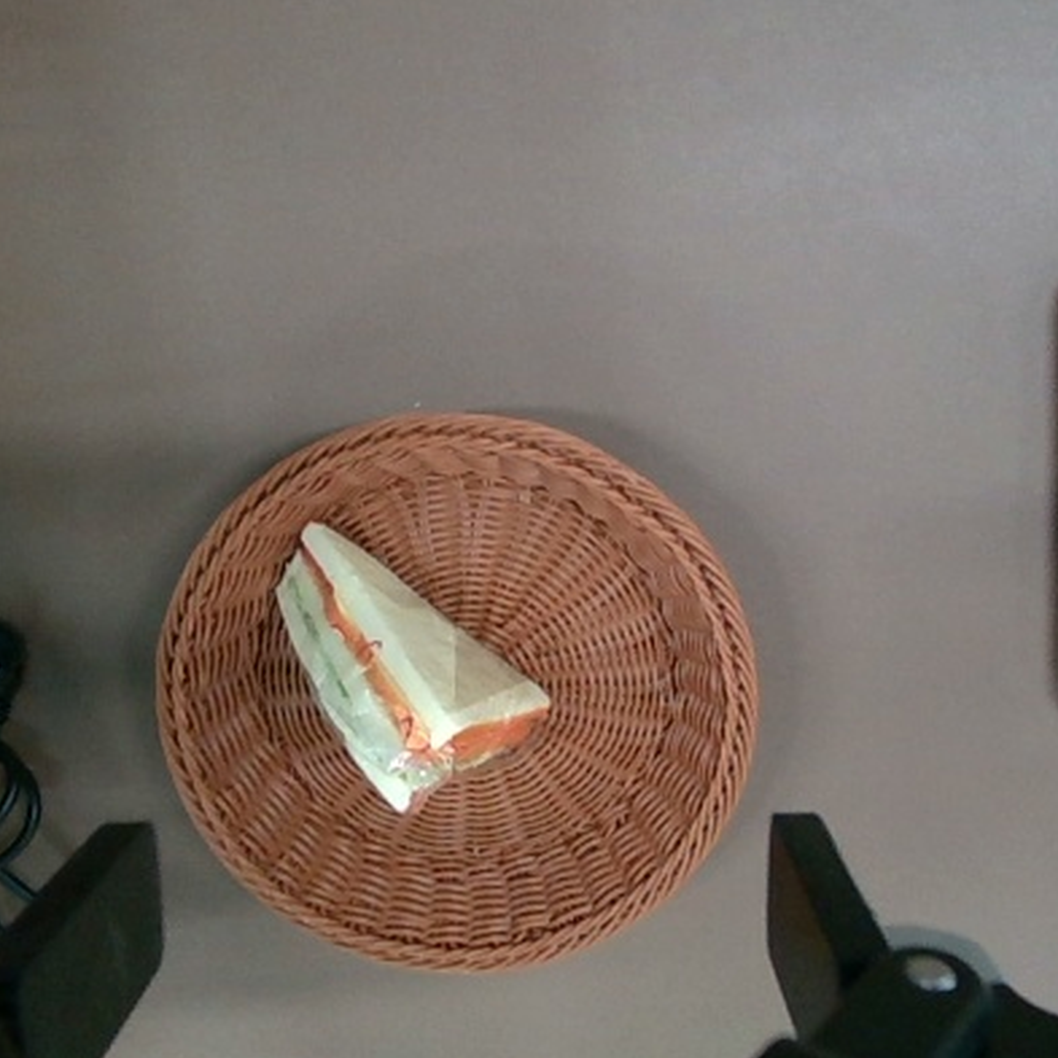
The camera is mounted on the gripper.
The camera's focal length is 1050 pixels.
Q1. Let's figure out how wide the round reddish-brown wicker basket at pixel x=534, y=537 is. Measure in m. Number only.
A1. 0.288

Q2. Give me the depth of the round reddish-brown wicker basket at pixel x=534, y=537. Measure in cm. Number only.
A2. 52.8

